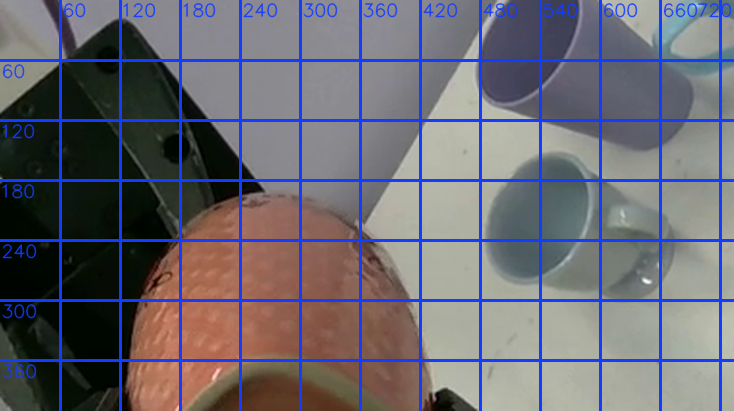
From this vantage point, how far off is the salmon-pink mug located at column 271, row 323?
The salmon-pink mug located at column 271, row 323 appears at a camera distance of 12.3 cm.

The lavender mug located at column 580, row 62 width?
The estimated width of the lavender mug located at column 580, row 62 is 7.3 cm.

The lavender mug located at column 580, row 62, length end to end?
The overall length of the lavender mug located at column 580, row 62 works out to 14.2 cm.

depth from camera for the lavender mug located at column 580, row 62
Relative to the camera, the lavender mug located at column 580, row 62 sits at a depth of 44.4 cm.

